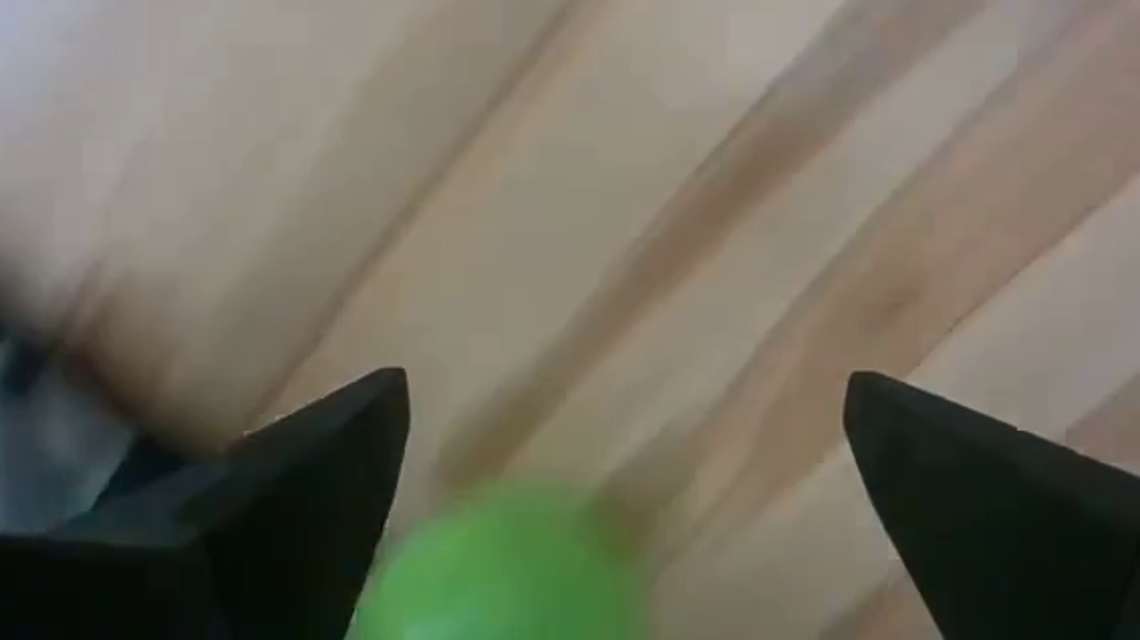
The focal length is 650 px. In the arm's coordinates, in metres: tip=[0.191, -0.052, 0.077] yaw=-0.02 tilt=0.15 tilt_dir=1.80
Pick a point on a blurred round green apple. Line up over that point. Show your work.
Blurred round green apple: pixel (496, 564)
Where the gripper would land: (618, 297)
Error right in the image ~ -0.033 m
Error up in the image ~ -0.068 m
Image right, in the arm's axes = (cos(yaw), sin(yaw)) = (cos(-0.02), sin(-0.02)) = (1.000, -0.020)
Image up, in the arm's axes = (-sin(yaw), cos(yaw)) = (0.020, 1.000)
Move = error right * image right + error up * image up = -0.033 * (1.000, -0.020) + (-0.068) * (0.020, 1.000) = (-0.034, -0.067) m
Goal = tip + move = (0.191, -0.052) + (-0.034, -0.067) = (0.157, -0.119) m
Length of the move = sqrt((-0.034)**2 + (-0.067)**2) = 0.075 m
Lined up before the move (within 0.02 m)? 0.075 >= 0.02, so no
